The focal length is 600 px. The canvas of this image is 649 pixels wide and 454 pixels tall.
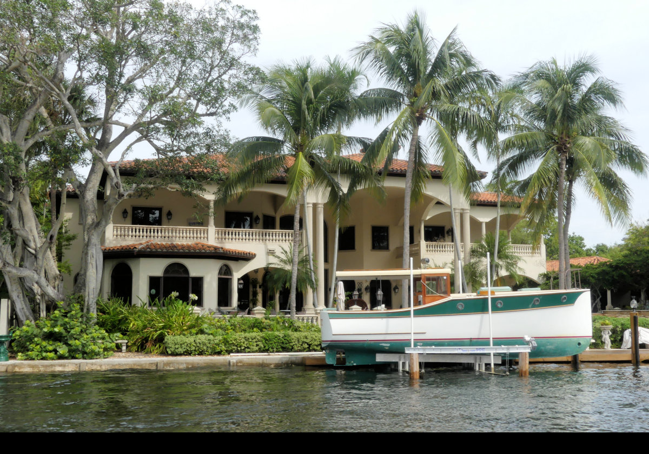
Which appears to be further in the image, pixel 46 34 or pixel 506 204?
pixel 506 204

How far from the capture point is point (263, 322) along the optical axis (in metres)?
21.4

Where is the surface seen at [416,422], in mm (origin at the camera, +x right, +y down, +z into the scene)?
(1578, 3346, 10258)

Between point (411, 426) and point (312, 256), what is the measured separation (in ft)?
58.0

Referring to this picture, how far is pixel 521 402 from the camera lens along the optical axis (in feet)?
40.0

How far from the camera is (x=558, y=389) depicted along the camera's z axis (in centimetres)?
1396

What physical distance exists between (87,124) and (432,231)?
2078 cm

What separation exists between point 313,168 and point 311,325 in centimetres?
626

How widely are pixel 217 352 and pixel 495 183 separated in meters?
15.5

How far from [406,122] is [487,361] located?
9.49 metres

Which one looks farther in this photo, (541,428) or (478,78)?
(478,78)

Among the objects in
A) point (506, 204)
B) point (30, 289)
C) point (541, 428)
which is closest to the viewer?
point (541, 428)

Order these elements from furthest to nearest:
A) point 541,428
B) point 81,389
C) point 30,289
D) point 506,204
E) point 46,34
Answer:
point 506,204 > point 30,289 > point 46,34 > point 81,389 > point 541,428

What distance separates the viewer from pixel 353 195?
1289 inches

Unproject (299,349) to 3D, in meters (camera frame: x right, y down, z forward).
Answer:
(-0.82, 4.12, 20.08)

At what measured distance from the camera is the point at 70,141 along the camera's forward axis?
21.1 metres

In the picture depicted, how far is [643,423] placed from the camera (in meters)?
10.1

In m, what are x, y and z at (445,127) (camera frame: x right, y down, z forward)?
(4.61, -3.79, 22.75)

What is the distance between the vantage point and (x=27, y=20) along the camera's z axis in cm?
1694

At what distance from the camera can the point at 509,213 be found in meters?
31.1

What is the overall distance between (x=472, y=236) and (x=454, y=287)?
285 inches

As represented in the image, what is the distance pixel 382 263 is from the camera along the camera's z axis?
32.9 meters

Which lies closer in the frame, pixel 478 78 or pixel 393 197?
pixel 478 78
